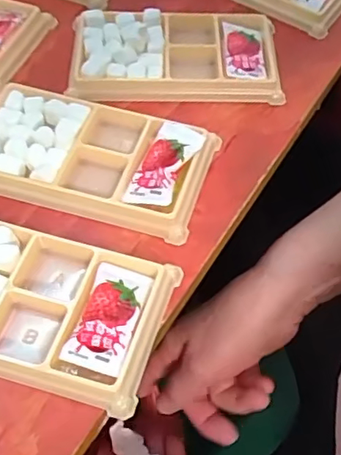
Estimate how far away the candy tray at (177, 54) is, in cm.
35.9
